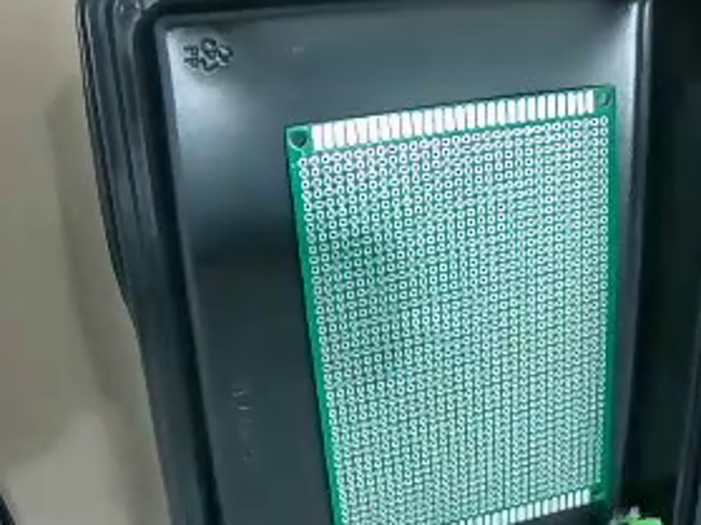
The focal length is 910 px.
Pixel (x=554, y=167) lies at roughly 213 mm from the camera.
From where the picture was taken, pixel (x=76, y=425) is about 206 mm away.
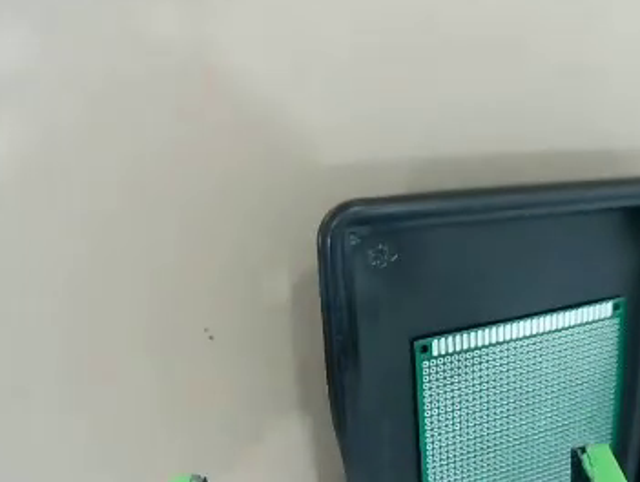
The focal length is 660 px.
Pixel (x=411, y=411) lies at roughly 198 mm from the camera.
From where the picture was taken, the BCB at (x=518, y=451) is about 212 mm away.
